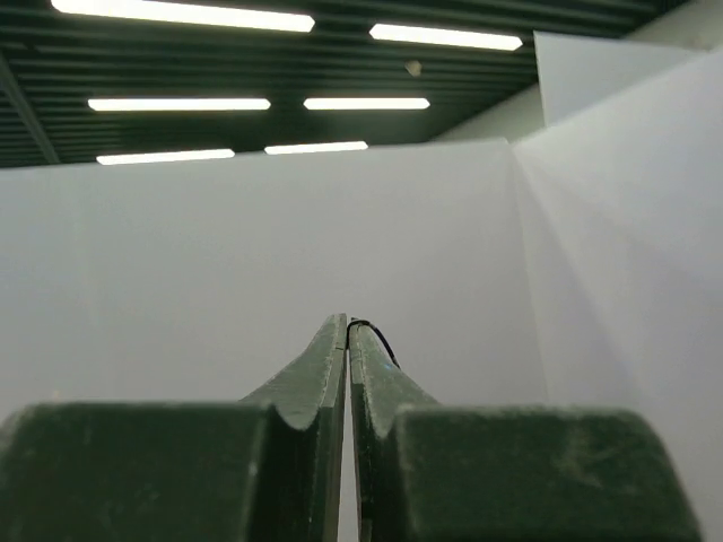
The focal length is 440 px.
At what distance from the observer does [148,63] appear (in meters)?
2.348

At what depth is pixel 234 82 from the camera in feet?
8.860

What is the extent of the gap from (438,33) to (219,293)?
267.5cm

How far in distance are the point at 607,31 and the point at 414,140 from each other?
171.9 centimetres

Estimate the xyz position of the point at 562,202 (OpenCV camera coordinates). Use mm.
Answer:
(394, -136, 829)

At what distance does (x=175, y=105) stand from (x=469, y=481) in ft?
10.165

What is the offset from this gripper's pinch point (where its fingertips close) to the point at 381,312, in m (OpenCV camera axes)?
(0.052, 0.048, 0.637)

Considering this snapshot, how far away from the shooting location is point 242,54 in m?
2.480

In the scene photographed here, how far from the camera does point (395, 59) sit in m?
2.902

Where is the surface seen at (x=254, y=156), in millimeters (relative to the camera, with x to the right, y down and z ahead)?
(-157, -191, 712)

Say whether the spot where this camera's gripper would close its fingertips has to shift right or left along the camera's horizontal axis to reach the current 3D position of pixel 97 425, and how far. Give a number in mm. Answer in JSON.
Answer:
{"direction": "left", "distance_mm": 18}

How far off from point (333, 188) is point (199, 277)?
10.58 inches

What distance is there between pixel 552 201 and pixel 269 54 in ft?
7.259

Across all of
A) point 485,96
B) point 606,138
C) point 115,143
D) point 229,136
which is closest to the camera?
point 606,138

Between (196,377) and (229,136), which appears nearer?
(196,377)

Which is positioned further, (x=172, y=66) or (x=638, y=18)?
(x=638, y=18)

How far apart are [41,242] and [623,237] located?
0.881m

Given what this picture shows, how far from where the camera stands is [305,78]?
2.851 metres

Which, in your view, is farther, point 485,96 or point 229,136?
point 485,96

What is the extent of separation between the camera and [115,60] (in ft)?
7.418

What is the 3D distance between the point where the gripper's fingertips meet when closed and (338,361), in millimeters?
47

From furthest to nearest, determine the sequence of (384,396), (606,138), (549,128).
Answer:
(549,128) > (606,138) > (384,396)

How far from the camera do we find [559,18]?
2891 mm

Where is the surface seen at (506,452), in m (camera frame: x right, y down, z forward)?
(0.011, 0.013, 0.032)

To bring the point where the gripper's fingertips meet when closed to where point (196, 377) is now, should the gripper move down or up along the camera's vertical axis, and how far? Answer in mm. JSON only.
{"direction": "down", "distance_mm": 134}

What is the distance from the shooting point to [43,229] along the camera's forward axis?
591 millimetres

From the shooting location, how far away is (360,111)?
11.326 ft
